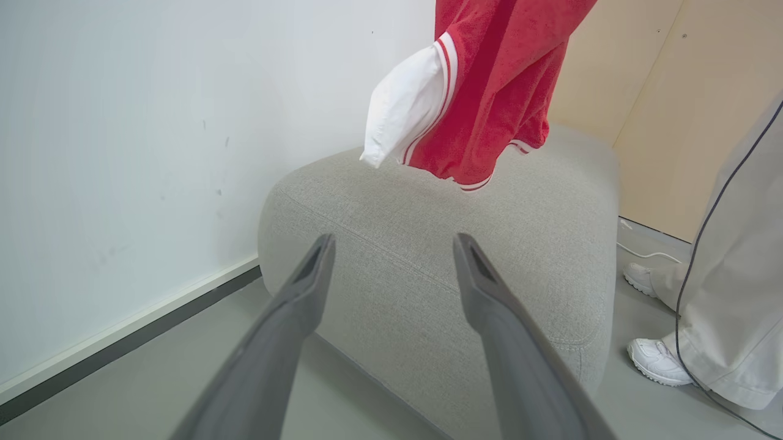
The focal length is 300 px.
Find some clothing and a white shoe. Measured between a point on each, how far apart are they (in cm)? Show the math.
Clothing: at (460, 101), depth ≈ 30.0 cm
White shoe: at (656, 362), depth ≈ 64.8 cm
Difference in the image plane ≈ 68.6 cm
Depth difference = 64.8 − 30.0 = 34.8 cm
Total distance = √(difference in the image plane² + depth difference²) = √(68.6² + 34.8²) = 76.9 cm
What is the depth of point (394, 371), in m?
0.42
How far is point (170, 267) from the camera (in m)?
0.53
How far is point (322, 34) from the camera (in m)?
0.59
